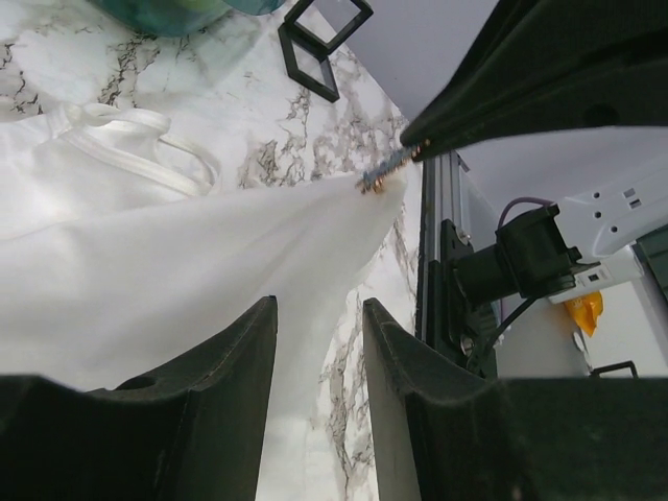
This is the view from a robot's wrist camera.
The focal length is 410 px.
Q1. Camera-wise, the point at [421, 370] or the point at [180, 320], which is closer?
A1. the point at [421, 370]

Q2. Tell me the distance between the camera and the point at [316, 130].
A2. 16.1 inches

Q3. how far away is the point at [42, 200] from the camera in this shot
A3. 7.4 inches

